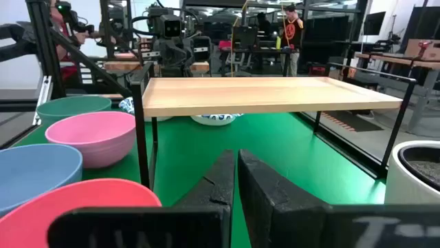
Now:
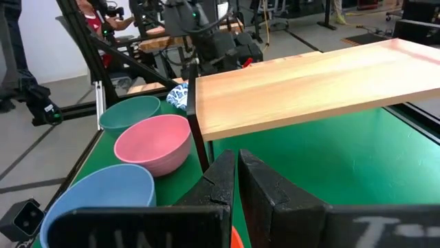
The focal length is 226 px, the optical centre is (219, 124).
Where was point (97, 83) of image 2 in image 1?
[46, 77]
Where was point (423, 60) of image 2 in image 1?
[344, 89]
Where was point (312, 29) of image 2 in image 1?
hidden
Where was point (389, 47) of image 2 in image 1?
[322, 81]
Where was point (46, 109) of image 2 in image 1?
out of view
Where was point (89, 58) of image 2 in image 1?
[44, 51]
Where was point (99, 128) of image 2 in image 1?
[34, 123]
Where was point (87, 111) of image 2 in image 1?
[27, 106]
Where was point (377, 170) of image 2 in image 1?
[307, 181]
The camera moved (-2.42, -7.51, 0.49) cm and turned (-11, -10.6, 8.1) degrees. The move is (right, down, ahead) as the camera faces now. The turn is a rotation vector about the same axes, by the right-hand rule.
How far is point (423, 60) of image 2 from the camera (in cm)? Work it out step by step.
In image 1: (344, 89)
Lens distortion: small
Without the rotation = (344, 89) rotated by (11, 10.6, -8.1) degrees = (405, 10)
Parallax in y = 10 − 60 = -50 px
Pixels from centre = 10 − 124 = -114 px
Depth = (focal length × move down − pixels from centre × move ahead) / parallax = (226 × (-7.51) − (-114) × 0.49) / (-50) = (-1697.26 − (-55.86)) / (-50) = -1641.4 / (-50) = 32.8 cm
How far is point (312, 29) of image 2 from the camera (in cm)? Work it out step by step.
In image 1: hidden, so can't triangulate
Depth by eye ≈ 429.5 cm
